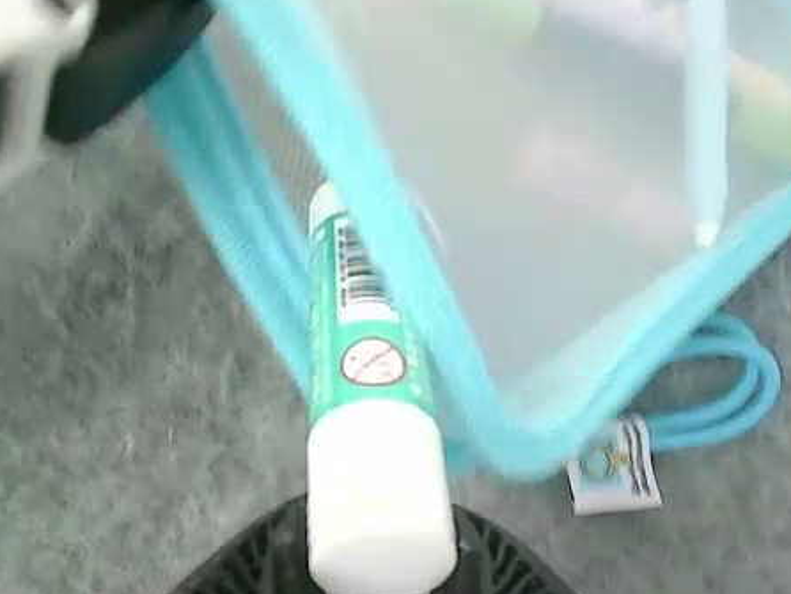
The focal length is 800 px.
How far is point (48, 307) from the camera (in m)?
0.236
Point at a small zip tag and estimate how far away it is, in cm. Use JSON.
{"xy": [614, 477], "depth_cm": 26.1}
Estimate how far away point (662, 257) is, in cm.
23.1
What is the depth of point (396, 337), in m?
0.134
